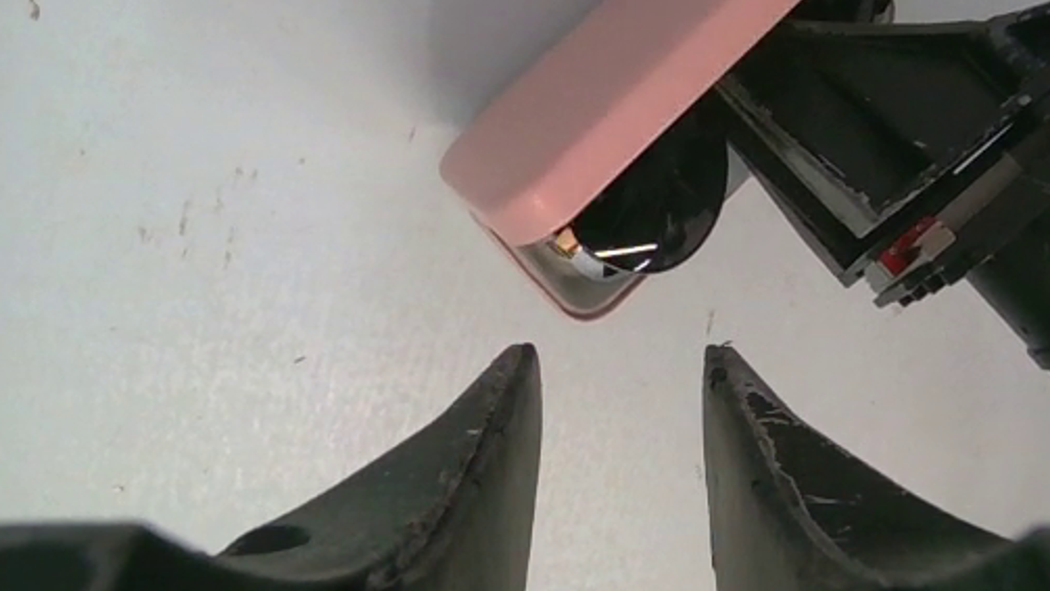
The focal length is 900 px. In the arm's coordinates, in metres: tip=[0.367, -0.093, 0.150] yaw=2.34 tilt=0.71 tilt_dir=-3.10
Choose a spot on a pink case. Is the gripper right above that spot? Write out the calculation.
Pink case: at (658, 42)
Where the gripper would land: (384, 164)
Gap right in the image ≈ 0.050 m
Gap up in the image ≈ 0.040 m
Image right, in the arm's axes = (cos(yaw), sin(yaw)) = (cos(2.34), sin(2.34)) = (-0.696, 0.718)
Image up, in the arm's axes = (-sin(yaw), cos(yaw)) = (-0.718, -0.696)
Move = gap right · image right + gap up · image up = 0.050 · (-0.696, 0.718) + 0.040 · (-0.718, -0.696) = (-0.064, 0.008) m
Target = tip + move = (0.367, -0.093) + (-0.064, 0.008) = (0.303, -0.085) m
Length of the move = √((-0.064)² + 0.008²) = 0.064 m
Lined up (within 0.02 m)? 0.064 ≥ 0.02, so no
